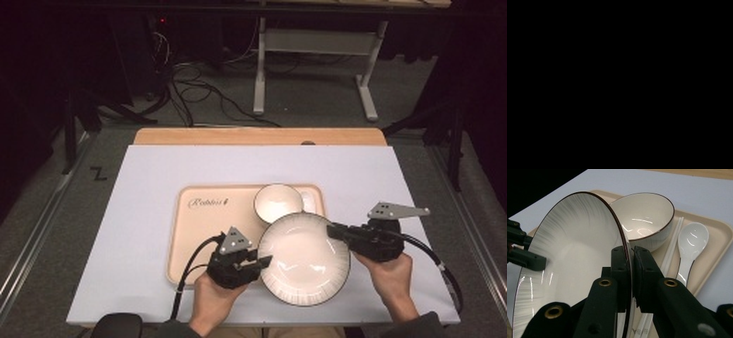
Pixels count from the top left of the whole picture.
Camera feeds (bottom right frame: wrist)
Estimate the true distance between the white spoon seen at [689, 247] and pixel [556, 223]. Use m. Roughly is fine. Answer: 0.20 meters.
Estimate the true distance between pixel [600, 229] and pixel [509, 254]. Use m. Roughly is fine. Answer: 0.13 meters.
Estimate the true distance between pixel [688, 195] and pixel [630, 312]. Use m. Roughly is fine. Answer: 0.33 meters.
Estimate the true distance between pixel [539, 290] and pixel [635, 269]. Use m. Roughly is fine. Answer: 0.17 meters.
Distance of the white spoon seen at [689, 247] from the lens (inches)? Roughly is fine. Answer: 9 inches.
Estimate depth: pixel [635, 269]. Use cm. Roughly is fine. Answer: 9 centimeters.
